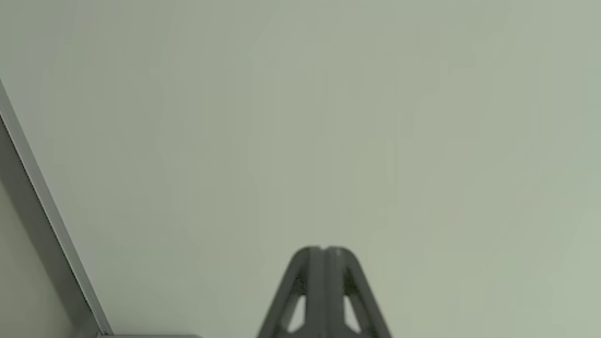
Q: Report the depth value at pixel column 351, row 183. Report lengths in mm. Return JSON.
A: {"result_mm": 673}
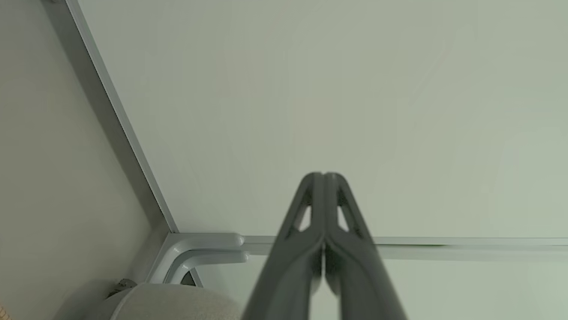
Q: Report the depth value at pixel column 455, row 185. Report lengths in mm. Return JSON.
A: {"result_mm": 703}
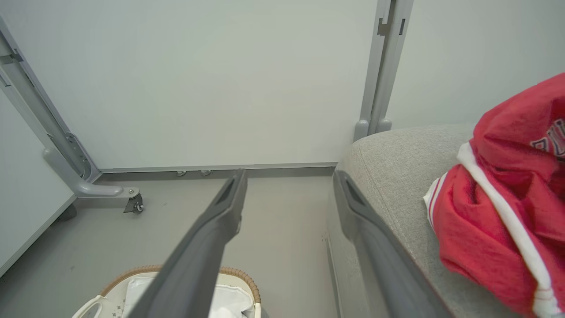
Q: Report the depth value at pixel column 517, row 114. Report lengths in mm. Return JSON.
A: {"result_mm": 154}
